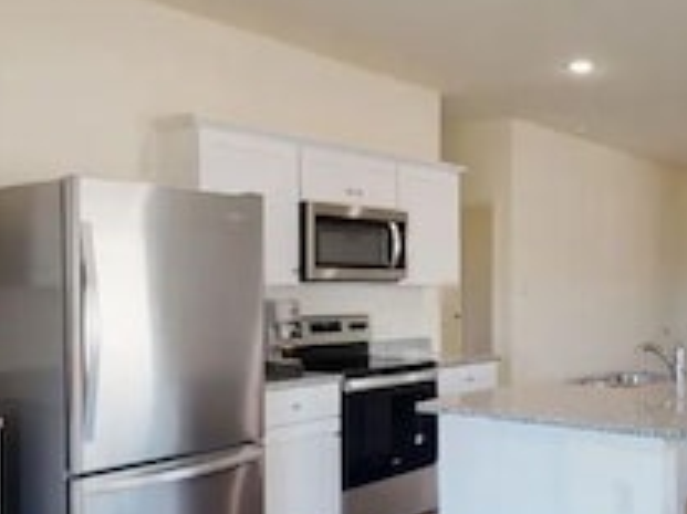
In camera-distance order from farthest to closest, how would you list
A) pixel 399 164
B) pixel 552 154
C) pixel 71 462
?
pixel 552 154, pixel 399 164, pixel 71 462

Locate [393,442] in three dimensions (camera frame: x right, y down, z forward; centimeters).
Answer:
(30, 103, 482)

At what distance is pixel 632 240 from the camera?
8.47 m

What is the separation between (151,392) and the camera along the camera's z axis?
3.51 m

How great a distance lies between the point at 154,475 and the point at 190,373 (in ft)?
1.35

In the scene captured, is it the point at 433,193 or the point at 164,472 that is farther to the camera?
the point at 433,193

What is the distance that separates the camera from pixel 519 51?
4869 millimetres

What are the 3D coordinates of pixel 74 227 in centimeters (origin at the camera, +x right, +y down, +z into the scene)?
(-90, -10, 336)

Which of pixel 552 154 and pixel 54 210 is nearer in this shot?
pixel 54 210

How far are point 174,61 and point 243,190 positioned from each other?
70 centimetres

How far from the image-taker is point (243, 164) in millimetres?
4470

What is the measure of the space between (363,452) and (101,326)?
1771 millimetres

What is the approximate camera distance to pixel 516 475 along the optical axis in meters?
3.13

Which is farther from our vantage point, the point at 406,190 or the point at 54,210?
the point at 406,190

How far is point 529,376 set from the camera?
688 cm

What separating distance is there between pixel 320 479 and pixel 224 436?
893 millimetres

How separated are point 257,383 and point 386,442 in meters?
1.18

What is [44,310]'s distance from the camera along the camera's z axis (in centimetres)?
346

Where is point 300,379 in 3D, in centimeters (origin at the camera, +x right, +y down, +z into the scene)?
(-18, 61, 443)

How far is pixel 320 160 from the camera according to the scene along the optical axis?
189 inches

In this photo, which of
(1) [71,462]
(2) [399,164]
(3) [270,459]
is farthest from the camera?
(2) [399,164]

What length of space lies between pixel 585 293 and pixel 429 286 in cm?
259

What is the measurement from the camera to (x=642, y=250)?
8.67 meters
